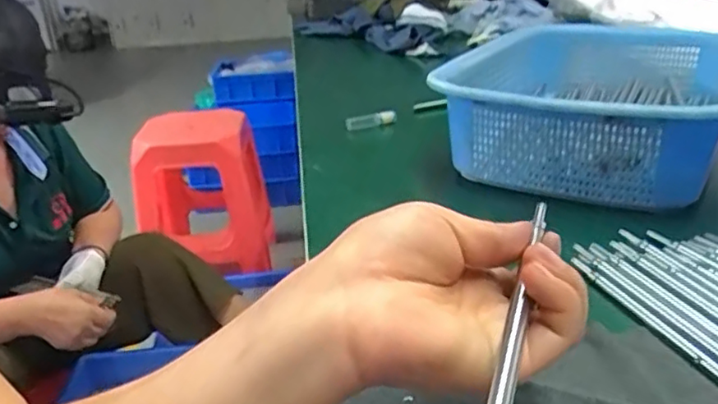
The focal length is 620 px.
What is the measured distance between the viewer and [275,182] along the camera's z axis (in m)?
1.84

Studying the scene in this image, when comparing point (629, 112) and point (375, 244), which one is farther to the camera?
point (629, 112)

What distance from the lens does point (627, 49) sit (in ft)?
2.22

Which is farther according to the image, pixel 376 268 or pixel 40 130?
pixel 40 130

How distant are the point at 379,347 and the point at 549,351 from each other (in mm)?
68

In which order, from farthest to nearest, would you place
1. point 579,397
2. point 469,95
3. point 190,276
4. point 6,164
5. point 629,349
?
point 190,276 > point 6,164 > point 469,95 > point 629,349 > point 579,397

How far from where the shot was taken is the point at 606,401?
283mm

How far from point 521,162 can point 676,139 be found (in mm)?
110

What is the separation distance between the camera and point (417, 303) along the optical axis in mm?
212

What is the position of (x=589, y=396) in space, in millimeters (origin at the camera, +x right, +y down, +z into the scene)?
(107, 90, 286)

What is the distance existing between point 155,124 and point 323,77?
24.92 inches

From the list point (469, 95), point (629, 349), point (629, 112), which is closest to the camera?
point (629, 349)

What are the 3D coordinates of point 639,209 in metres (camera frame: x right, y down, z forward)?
(0.212, 0.006, 0.465)

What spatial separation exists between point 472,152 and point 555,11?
654 mm

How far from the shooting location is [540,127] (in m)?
0.45

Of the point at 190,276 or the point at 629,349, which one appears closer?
the point at 629,349

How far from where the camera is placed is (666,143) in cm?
42.0

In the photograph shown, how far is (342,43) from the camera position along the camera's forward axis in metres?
1.05

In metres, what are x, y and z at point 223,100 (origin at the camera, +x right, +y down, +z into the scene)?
(-0.431, -0.324, 1.964)

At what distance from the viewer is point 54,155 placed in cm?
103.0

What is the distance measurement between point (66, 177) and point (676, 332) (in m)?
0.98

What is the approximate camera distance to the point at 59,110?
83.1 cm

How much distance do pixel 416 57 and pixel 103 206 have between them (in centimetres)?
64.1
